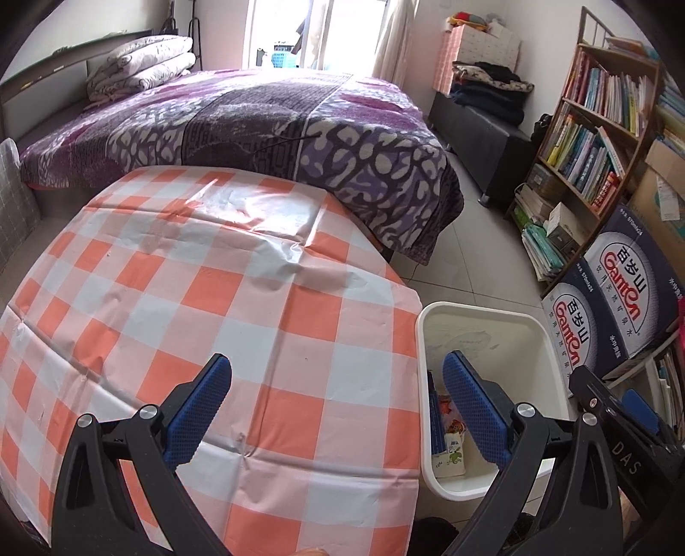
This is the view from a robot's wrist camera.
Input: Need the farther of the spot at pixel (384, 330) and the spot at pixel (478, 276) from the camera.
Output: the spot at pixel (478, 276)
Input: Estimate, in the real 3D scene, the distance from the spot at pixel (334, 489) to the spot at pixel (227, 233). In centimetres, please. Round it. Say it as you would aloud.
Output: thirty centimetres
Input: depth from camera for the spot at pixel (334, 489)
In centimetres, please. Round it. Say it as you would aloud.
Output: sixteen centimetres
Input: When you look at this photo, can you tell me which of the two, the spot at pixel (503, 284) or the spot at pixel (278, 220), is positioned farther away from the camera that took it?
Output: the spot at pixel (503, 284)
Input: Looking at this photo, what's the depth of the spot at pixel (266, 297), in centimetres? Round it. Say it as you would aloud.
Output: twenty-seven centimetres
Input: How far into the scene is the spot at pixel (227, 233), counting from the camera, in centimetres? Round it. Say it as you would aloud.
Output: thirty-one centimetres
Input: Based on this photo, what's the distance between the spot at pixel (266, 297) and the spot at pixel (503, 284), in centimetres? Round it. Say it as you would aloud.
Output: seventy-nine centimetres
